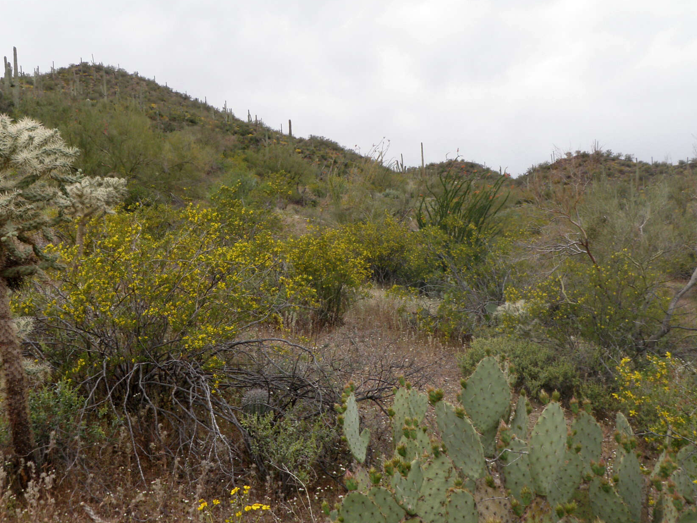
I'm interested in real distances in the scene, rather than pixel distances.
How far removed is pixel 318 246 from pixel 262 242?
1199 millimetres

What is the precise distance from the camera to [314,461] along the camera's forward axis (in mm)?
3203

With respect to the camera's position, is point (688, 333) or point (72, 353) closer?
point (72, 353)

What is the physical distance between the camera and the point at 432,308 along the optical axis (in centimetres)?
746

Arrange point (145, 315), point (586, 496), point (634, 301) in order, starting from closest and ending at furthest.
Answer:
1. point (586, 496)
2. point (145, 315)
3. point (634, 301)

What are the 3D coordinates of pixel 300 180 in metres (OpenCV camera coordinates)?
(-2.51, -4.18, 23.45)

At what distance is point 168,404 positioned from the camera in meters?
3.58

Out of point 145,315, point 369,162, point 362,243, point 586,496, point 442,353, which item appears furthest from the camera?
point 369,162

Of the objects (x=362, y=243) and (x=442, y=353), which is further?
(x=362, y=243)

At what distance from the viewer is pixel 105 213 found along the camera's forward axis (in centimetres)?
501

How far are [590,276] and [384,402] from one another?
121 inches

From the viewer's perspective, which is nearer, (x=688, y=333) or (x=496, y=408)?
(x=496, y=408)

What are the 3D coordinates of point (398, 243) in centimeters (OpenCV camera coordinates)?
(100, -38, 948)

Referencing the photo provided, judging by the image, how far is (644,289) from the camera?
5.33 m

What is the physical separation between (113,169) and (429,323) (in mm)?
10682

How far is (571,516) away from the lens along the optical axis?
1.57m

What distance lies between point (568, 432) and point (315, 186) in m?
21.0

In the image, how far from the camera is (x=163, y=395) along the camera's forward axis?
3.61 m

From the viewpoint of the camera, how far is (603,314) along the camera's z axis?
5.35 m

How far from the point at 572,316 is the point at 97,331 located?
5118 mm

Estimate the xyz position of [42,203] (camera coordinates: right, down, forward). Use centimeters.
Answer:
(-165, -31, 236)

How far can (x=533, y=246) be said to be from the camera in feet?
24.3

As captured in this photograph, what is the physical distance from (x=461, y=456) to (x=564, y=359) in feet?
12.6
